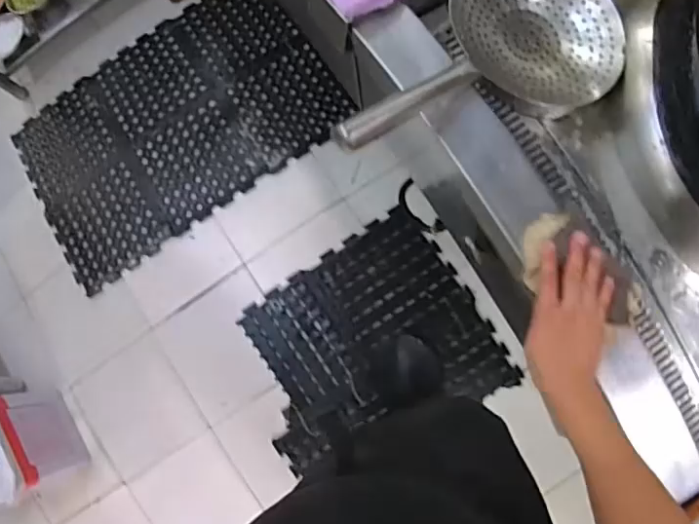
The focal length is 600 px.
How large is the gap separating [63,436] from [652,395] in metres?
1.374

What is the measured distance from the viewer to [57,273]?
145.9cm

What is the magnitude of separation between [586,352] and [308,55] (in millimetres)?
1117

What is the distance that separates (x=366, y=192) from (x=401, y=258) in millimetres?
182

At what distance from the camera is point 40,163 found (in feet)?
4.936

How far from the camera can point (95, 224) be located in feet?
4.809

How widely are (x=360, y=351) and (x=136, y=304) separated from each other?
0.569 meters

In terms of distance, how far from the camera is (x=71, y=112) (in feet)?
4.945

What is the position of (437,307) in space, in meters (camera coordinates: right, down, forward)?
(0.207, 0.105, 1.402)

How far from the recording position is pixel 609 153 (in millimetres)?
733

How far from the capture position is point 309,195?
1.446 meters

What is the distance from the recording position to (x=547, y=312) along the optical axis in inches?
25.34

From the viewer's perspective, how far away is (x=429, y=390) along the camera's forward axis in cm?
129.0

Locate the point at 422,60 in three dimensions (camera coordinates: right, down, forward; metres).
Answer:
(0.089, -0.246, 0.696)

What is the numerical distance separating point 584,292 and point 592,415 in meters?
0.142

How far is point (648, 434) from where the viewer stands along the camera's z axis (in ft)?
2.043

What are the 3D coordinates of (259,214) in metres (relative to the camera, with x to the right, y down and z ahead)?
(-0.217, -0.116, 1.443)
